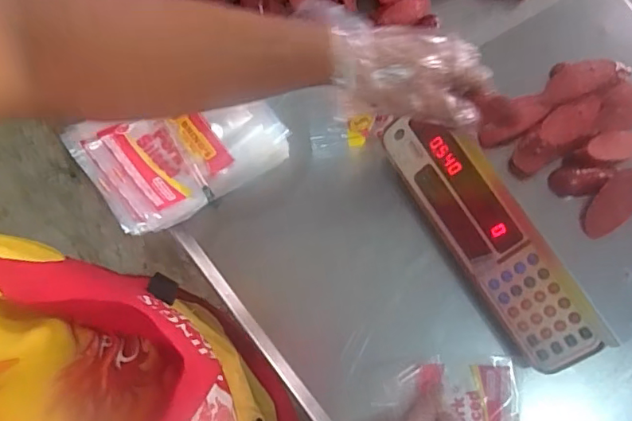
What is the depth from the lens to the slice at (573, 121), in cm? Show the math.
Edge pixels: (538, 135), (601, 105)
Physical size across the line of sight ≈ 7.3 cm
Size in the image = √((601 - 538)² + (135 - 105)²) = 70 px
Focal length ≈ 510 px
Distance = focal length · physical size / size in the image = 510 · 7.3 / 70 = 53.2 cm
